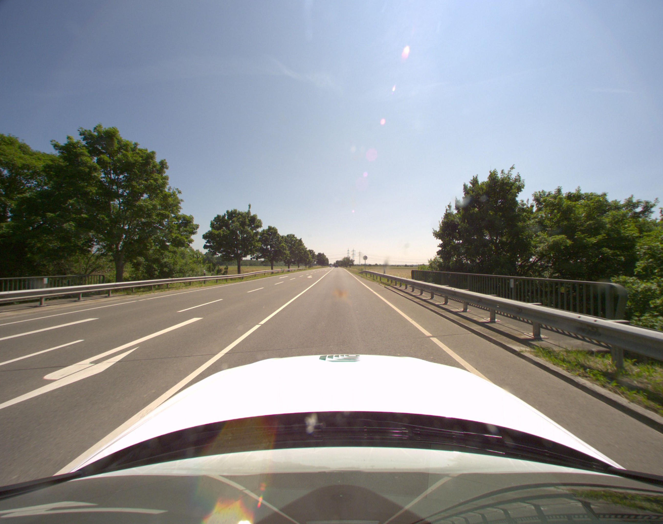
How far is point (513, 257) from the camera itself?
58.4 ft

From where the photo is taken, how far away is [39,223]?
49.4ft

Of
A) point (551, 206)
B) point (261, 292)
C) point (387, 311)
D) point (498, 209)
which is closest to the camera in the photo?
point (387, 311)

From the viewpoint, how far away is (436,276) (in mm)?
11937

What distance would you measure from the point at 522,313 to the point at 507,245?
49.9 ft

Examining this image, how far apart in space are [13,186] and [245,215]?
17.8 m

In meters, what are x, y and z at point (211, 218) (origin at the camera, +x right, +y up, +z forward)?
(-15.36, 5.12, 30.63)

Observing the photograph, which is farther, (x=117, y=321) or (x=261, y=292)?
(x=261, y=292)

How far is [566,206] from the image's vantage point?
14.2 m

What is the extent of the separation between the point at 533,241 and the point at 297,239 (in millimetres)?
51471

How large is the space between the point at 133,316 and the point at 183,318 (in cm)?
183

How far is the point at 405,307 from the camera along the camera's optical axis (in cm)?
821

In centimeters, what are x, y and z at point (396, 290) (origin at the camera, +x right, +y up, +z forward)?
(318, -155, 1303)

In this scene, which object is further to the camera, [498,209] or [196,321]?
[498,209]

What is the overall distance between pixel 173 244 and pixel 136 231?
84.8 inches

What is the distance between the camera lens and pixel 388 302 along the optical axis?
9.51 meters

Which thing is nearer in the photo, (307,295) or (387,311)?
(387,311)

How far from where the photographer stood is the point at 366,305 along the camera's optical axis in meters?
8.70

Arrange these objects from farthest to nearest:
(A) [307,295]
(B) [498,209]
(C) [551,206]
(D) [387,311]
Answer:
(B) [498,209] > (C) [551,206] > (A) [307,295] > (D) [387,311]

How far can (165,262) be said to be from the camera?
18.7m

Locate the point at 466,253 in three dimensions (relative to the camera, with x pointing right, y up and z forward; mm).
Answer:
(9185, 497, 17534)

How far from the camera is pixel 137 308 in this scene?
915 centimetres

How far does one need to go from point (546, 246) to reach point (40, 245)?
3721 cm
